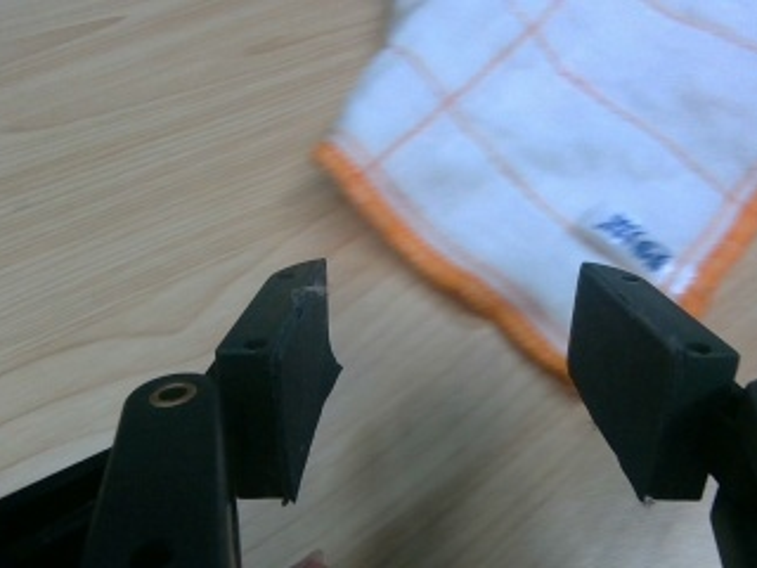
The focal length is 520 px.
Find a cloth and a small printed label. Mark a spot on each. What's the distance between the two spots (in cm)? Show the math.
Cloth: pixel (559, 136), depth ≈ 16.3 cm
Small printed label: pixel (616, 230), depth ≈ 15.4 cm
Gap in the image plane ≈ 3.4 cm
Depth gap = 16.3 - 15.4 = 0.9 cm
Straight-line distance = sqrt(gap in the image plane^2 + depth gap^2) = sqrt(3.4^2 + 0.9^2) = 3.5 cm
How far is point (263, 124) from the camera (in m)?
0.187
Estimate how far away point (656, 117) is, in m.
0.169
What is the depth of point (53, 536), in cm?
6.0
